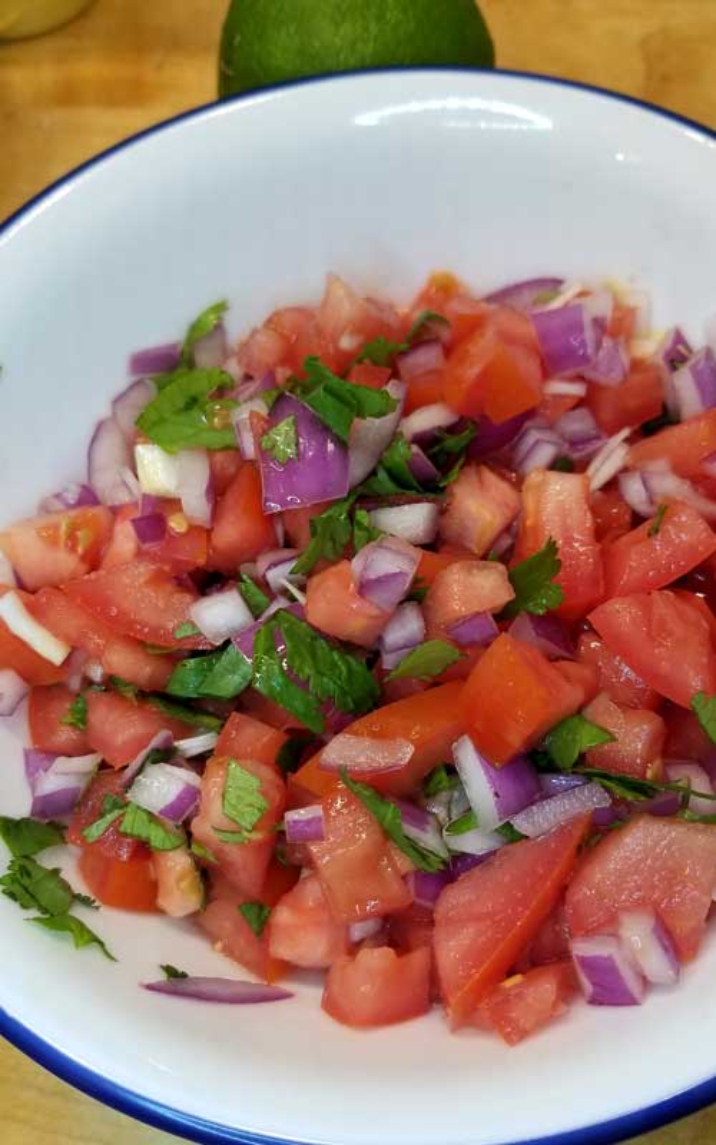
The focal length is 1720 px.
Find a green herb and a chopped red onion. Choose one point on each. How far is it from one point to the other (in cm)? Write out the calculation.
Green herb: at (341, 398), depth ≈ 33.2 cm
Chopped red onion: at (218, 989), depth ≈ 30.7 cm
Difference in the image plane ≈ 11.0 cm
Depth difference = 33.2 - 30.7 = 2.5 cm
Total distance = √(difference in the image plane² + depth difference²) = √(11.0² + 2.5²) = 11.3 cm
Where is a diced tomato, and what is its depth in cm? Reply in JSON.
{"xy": [499, 913], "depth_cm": 29.5}
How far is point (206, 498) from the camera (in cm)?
33.7
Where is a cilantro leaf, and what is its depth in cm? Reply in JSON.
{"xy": [393, 823], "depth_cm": 30.2}
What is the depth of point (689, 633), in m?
0.307
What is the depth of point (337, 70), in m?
0.368
